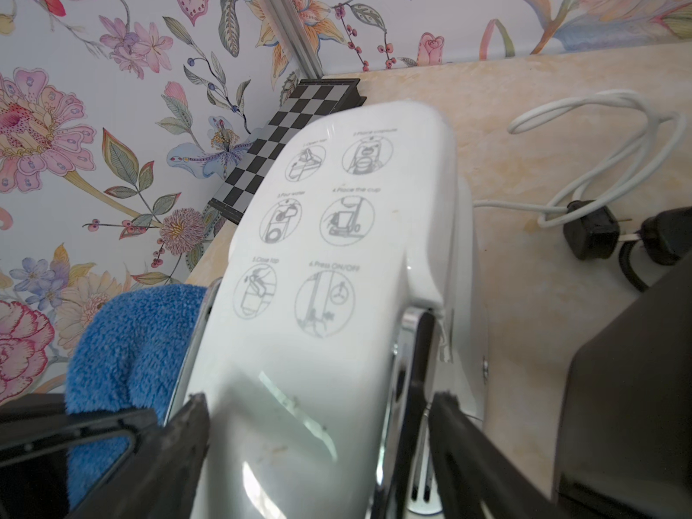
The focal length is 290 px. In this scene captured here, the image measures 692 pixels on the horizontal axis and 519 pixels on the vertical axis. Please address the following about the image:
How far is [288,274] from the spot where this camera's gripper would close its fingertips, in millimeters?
46

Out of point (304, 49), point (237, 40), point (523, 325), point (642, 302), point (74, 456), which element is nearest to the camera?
point (74, 456)

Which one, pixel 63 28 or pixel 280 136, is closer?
pixel 63 28

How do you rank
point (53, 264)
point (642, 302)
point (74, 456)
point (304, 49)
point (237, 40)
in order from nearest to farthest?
point (74, 456) < point (642, 302) < point (53, 264) < point (237, 40) < point (304, 49)

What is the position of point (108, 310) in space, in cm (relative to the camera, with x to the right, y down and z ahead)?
(-10.1, 2.0, 11.5)

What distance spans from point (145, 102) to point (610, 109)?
631mm

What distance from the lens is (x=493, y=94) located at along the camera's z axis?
1.392 feet

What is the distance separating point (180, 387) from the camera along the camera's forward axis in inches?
4.11

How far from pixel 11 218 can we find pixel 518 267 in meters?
0.633

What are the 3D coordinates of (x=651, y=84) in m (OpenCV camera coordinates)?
(0.332, -0.179, 0.345)

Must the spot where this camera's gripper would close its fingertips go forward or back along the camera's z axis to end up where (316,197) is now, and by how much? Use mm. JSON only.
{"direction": "forward", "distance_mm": 28}

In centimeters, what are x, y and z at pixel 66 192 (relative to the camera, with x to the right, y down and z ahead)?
(-41.6, -9.3, 38.9)

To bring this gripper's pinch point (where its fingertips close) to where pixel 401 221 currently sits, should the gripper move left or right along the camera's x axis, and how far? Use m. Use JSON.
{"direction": "right", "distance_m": 0.028}

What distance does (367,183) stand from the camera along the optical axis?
0.118 m

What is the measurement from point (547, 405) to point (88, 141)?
630mm

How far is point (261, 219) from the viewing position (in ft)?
0.420

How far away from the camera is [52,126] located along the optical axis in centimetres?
35.8

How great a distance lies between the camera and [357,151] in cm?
13.0

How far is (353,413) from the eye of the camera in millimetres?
83

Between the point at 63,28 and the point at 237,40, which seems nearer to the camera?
the point at 63,28

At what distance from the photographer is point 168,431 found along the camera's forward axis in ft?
0.237

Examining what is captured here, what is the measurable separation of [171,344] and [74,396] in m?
0.041

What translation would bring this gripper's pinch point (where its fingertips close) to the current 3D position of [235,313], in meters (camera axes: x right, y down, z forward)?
(-0.034, -0.028, 0.011)

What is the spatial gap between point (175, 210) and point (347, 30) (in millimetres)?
457

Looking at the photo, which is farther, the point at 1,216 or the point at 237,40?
the point at 237,40

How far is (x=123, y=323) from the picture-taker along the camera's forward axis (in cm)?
11.1

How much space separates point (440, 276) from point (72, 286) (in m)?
0.573
